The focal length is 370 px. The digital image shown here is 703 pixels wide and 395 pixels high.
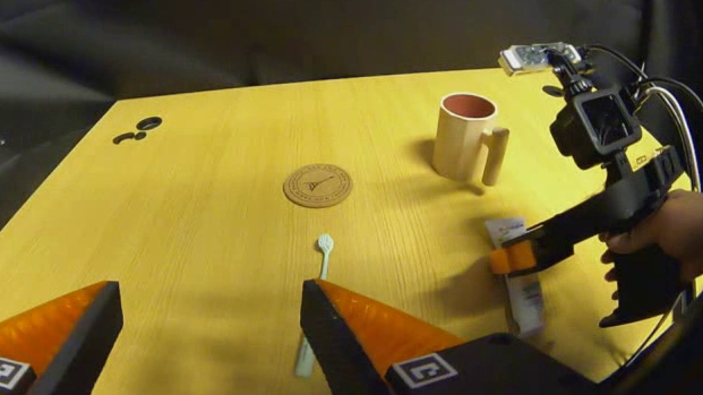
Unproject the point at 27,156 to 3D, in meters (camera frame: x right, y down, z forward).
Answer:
(-0.708, -0.072, 0.565)

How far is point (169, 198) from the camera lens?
0.45 m

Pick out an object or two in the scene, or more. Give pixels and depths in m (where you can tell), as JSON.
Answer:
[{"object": "toothpaste", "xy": [524, 294]}, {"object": "toothbrush", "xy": [325, 248], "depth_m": 0.397}, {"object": "cup", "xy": [469, 136], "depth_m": 0.442}, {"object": "coaster", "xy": [317, 185], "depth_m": 0.482}]

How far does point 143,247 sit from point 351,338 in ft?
1.16

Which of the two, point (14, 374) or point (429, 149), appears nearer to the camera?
point (14, 374)

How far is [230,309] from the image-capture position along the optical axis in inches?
13.13

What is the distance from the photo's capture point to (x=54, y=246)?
0.35 meters

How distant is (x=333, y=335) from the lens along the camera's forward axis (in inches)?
4.93

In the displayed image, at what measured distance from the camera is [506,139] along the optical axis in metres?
0.41

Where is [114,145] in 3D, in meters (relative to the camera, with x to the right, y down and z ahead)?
(-0.407, -0.094, 0.526)

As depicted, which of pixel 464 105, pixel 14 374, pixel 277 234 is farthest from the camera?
pixel 464 105

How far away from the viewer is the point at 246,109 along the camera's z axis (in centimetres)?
63.1

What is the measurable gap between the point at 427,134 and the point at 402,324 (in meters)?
0.49

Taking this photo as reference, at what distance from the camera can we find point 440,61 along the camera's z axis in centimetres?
69.7

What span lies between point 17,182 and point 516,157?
1003mm

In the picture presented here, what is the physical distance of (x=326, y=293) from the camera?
0.15 m

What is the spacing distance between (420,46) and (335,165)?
0.36 m

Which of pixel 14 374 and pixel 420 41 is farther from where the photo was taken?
pixel 420 41
